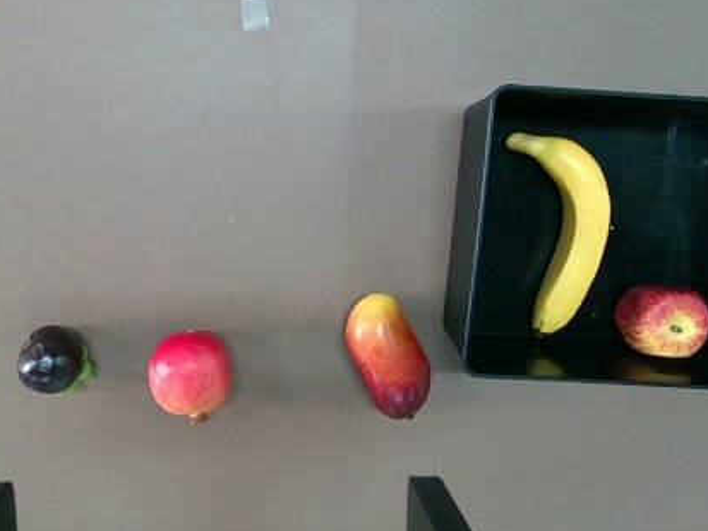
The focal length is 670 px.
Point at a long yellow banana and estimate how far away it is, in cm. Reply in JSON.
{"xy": [570, 167], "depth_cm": 58.9}
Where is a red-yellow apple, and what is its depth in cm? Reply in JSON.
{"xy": [660, 321], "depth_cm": 59.1}
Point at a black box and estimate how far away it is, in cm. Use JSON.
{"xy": [703, 168], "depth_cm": 62.3}
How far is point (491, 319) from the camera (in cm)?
65.3
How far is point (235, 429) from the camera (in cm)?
67.2
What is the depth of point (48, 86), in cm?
61.4
